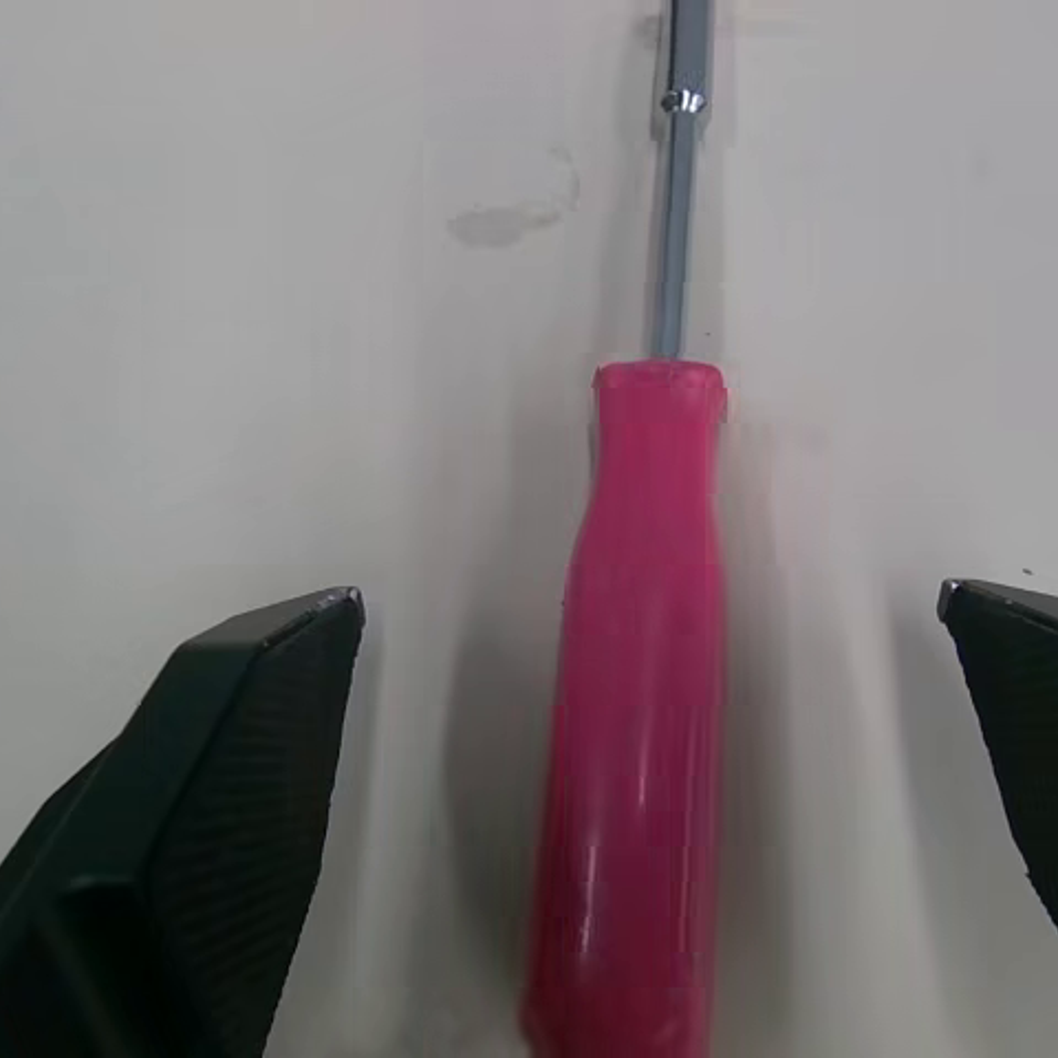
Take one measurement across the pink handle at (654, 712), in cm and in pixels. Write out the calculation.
Real size ~ 1.8 cm
Edges: (556, 706), (719, 716)
Size in the image = sqrt((719 - 556)**2 + (716 - 706)**2) = 163 px
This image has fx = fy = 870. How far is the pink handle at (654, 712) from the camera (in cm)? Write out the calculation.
Distance from the camera = focal length * real size / size in the image = 870 * 1.8 / 163 = 9.6 cm
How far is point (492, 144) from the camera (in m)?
0.141
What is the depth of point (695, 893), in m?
0.089
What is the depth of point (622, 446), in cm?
10.8
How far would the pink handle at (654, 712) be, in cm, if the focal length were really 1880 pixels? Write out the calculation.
Distance from the camera = focal length * real size / size in the image = 1880 * 1.8 / 163 = 20.8 cm
